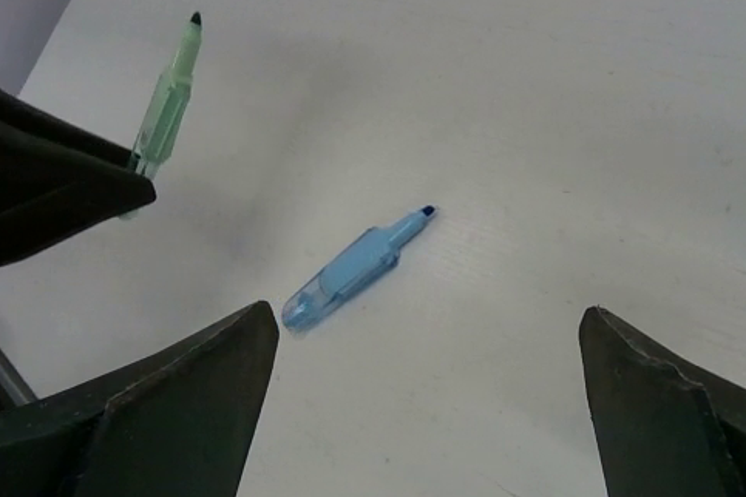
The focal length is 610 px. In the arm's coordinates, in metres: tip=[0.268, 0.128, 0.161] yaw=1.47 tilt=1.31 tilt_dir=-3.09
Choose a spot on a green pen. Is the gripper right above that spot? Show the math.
Green pen: pixel (162, 119)
Spot straight below the gripper: (601, 399)
Offset right in the image ≈ -0.184 m
Offset up in the image ≈ 0.137 m
Image right, in the arm's axes = (cos(yaw), sin(yaw)) = (cos(1.47), sin(1.47)) = (0.101, 0.995)
Image up, in the arm's axes = (-sin(yaw), cos(yaw)) = (-0.995, 0.101)
Move = offset right · image right + offset up · image up = -0.184 · (0.101, 0.995) + 0.137 · (-0.995, 0.101) = (-0.155, -0.169) m
New position = tip + move = (0.268, 0.128) + (-0.155, -0.169) = (0.113, -0.041) m
Length of the move = √((-0.155)² + (-0.169)²) = 0.229 m
Lined up (within 0.02 m)? 0.229 ≥ 0.02, so no
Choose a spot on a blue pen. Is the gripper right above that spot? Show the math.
Blue pen: pixel (371, 256)
Spot straight below the gripper: (601, 399)
Offset right in the image ≈ -0.120 m
Offset up in the image ≈ 0.084 m
Image right, in the arm's axes = (cos(yaw), sin(yaw)) = (cos(1.47), sin(1.47)) = (0.101, 0.995)
Image up, in the arm's axes = (-sin(yaw), cos(yaw)) = (-0.995, 0.101)
Move = offset right · image right + offset up · image up = -0.120 · (0.101, 0.995) + 0.084 · (-0.995, 0.101) = (-0.096, -0.111) m
New position = tip + move = (0.268, 0.128) + (-0.096, -0.111) = (0.172, 0.017) m
Length of the move = √((-0.096)² + (-0.111)²) = 0.147 m
Lined up (within 0.02 m)? 0.147 ≥ 0.02, so no
